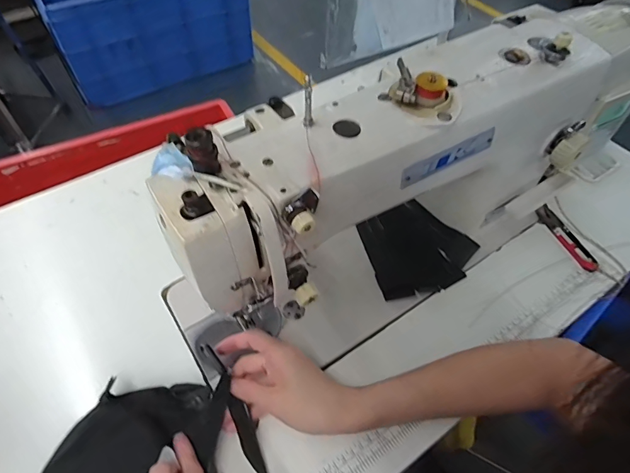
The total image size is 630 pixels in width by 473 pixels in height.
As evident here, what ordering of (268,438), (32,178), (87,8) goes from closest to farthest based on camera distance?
1. (268,438)
2. (32,178)
3. (87,8)

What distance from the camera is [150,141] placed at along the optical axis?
3.637 ft

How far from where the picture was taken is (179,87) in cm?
218.0

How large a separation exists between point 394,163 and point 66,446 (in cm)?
36.2

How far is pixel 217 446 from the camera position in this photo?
372mm

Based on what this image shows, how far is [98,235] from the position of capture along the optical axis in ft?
1.745

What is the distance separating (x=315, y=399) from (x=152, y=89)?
2025mm

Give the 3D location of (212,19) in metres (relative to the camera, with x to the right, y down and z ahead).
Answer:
(-0.491, -1.041, 1.963)

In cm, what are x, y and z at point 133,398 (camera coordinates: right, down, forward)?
(-16.5, 14.7, 37.4)

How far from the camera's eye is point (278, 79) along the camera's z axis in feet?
6.876

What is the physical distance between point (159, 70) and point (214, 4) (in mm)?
404

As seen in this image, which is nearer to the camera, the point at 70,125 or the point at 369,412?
the point at 369,412

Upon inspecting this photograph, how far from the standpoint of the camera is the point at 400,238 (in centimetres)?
52.5

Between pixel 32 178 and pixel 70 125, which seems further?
pixel 70 125

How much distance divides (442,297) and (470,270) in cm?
5.1

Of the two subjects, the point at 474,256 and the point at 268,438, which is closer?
the point at 268,438

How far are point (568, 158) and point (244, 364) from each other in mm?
400

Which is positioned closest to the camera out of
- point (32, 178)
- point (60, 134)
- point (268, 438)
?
point (268, 438)

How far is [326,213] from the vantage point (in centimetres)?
30.7

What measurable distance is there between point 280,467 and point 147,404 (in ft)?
0.437

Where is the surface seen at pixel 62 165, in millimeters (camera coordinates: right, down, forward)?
(-664, -187, 1077)

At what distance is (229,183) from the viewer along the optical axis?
0.268 m

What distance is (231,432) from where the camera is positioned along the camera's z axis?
0.375 m
